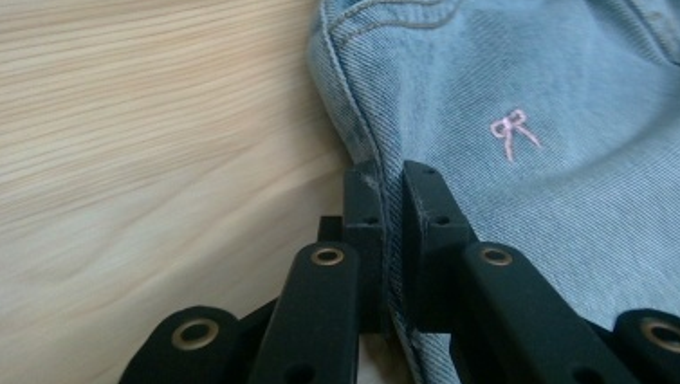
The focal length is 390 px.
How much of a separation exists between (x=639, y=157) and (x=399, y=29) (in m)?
0.107

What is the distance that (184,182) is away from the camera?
11.5cm

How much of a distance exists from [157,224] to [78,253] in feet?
0.064

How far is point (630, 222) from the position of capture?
133mm

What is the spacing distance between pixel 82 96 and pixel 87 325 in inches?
2.61

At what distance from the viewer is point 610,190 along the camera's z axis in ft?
0.446

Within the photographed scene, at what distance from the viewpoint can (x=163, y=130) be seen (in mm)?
119

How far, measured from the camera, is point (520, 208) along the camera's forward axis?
12.1cm

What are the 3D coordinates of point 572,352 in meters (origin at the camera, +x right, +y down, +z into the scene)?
(0.030, 0.021, 0.050)

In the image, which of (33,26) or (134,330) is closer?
(134,330)

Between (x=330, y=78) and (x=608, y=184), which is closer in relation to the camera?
(x=330, y=78)

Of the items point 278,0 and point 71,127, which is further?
point 278,0

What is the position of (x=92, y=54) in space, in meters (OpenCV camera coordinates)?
(-0.077, -0.043, 0.123)

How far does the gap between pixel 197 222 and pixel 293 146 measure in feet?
0.123

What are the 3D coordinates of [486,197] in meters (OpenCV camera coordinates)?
(0.046, 0.002, 0.121)

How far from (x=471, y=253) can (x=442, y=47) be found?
0.100m

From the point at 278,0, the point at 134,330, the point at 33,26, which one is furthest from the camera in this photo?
the point at 278,0

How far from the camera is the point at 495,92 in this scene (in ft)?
0.470

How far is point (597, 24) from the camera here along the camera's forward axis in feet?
0.586

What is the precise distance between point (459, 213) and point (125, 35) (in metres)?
0.120

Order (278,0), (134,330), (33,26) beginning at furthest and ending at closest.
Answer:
(278,0) > (33,26) > (134,330)

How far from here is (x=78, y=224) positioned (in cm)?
10.5

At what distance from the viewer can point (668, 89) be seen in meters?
0.174
